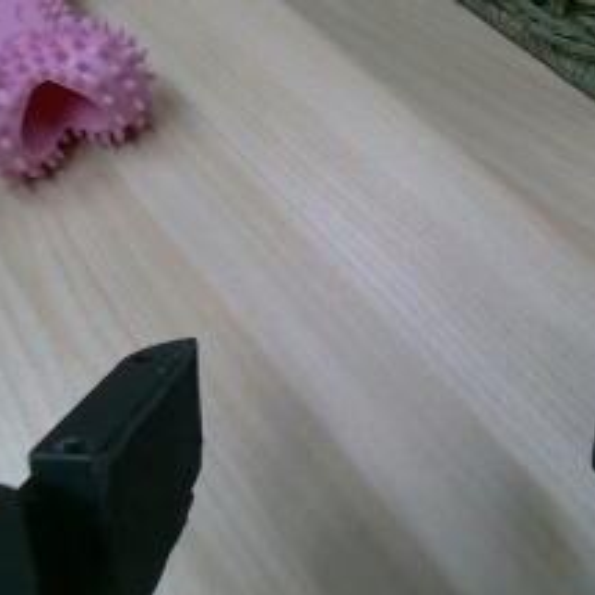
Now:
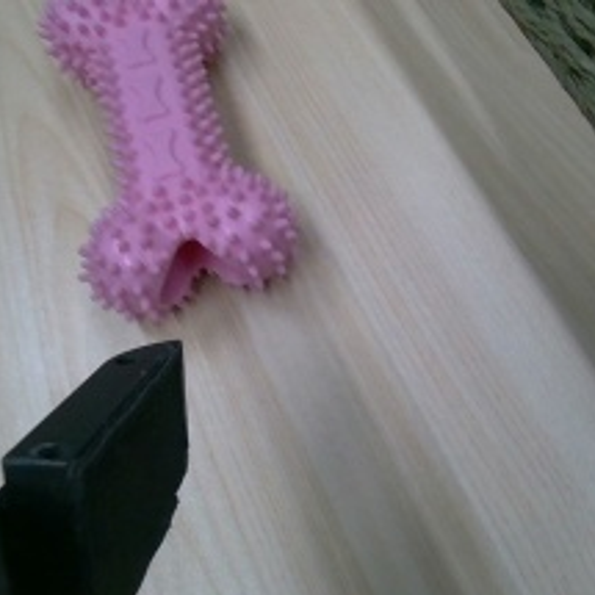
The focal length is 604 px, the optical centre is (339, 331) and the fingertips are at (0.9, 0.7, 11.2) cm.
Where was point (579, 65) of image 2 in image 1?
out of view
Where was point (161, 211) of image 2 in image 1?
[12, 60]
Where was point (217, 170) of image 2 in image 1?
[58, 18]
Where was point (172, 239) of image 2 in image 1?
[24, 77]
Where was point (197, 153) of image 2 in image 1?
[42, 13]
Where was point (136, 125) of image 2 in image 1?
out of view
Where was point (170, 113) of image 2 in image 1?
out of view
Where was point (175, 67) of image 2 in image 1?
out of view
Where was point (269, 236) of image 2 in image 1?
[118, 63]
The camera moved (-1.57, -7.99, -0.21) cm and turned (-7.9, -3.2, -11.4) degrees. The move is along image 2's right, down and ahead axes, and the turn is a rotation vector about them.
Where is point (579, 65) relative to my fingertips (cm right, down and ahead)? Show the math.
In image 1: out of view, so can't triangulate
Estimated depth: about 18.3 cm
Right of the camera = (x - centre x) * depth / focal length = (579 - 339) * 18.3 / 604 = 7.3 cm
Down from the camera = (y - centre y) * depth / focal length = (65 - 331) * 18.3 / 604 = -8.1 cm
From the fingertips = (right, down, depth) - fingertips = (7.3, -8.1, 18.3) - (0.9, 0.7, 11.2) = (6.4, -8.8, 7.1) cm
If I closed now, would that point be between the fingertips? no
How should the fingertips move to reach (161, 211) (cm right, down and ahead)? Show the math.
In image 1: (12, 60)
Lens distortion: small
Without the rotation = (12, 60) rotated by (7.9, 3.2, 11.4) degrees = (100, -99)
Parallax in y = -99 - 211 = -310 px
Pixels from centre = -99 - 331 = -430 px
Depth = (focal length * move down - pixels from centre * move ahead) / parallax = (604 * (-7.99) - (-430) * (-0.21)) / (-310) = (-4825.96 - 90.3) / (-310) = -4916.26 / (-310) = 15.9 cm
Right of the camera = (x - centre x) * depth / focal length = (161 - 339) * 15.9 / 604 = -4.7 cm
Down from the camera = (y - centre y) * depth / focal length = (211 - 331) * 15.9 / 604 = -3.2 cm
From the fingertips = (right, down, depth) - fingertips = (-4.7, -3.2, 15.9) - (0.9, 0.7, 11.2) = (-5.6, -3.9, 4.7) cm
If I closed now, would that point be between the fingertips? no
